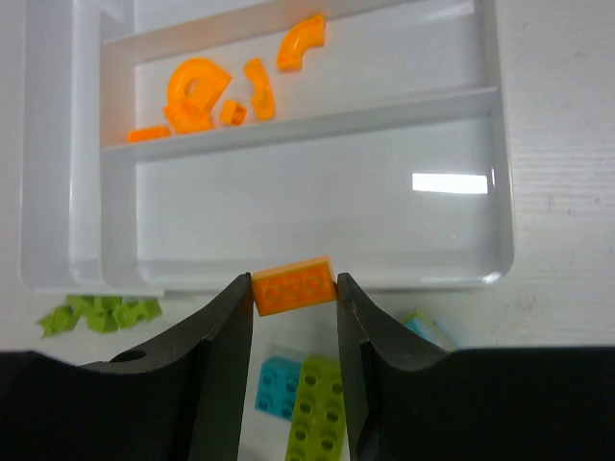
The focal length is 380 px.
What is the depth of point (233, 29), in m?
0.265
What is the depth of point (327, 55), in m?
0.256
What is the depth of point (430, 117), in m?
0.231
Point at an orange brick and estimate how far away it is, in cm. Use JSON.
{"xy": [302, 283], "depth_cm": 14.2}
